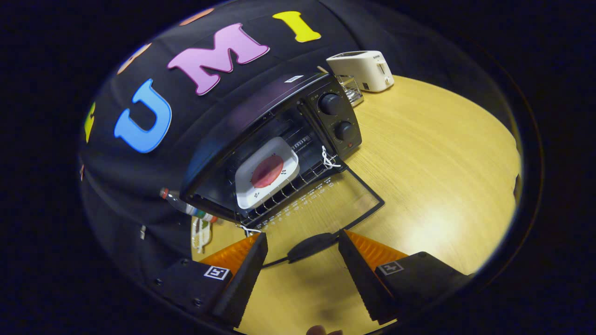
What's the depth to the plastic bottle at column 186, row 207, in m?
0.307 meters
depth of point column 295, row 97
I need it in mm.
176 millimeters
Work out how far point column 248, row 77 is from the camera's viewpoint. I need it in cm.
47.3 centimeters
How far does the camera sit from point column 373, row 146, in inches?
12.4 inches
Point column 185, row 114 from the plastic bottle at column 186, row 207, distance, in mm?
428 millimeters
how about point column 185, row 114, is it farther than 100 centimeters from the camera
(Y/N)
N
